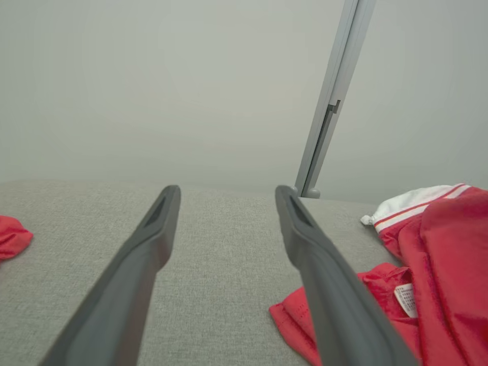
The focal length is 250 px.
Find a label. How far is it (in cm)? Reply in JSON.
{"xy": [404, 293], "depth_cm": 23.0}
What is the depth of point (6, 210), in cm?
31.7
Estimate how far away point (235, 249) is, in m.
0.290
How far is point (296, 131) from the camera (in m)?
0.679
